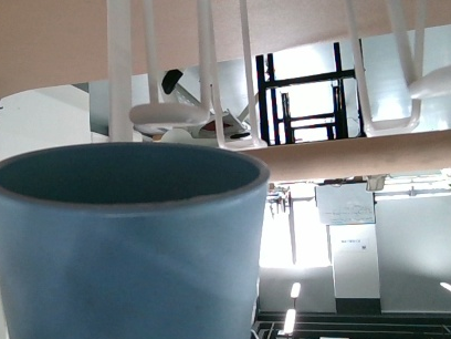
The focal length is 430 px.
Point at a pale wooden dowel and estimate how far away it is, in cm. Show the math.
Location: (392, 152)
Edge pixels: (376, 138), (380, 173)
Span in pixels = √((380 − 376)² + (173 − 138)²) = 35 px
Real span ≈ 1.2 cm
Depth = focal length × real span ÷ span in pixels = 430 × 1.2 ÷ 35 = 14.7 cm
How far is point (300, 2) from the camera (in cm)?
39.3
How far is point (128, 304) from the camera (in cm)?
9.7
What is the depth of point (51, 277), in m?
0.097
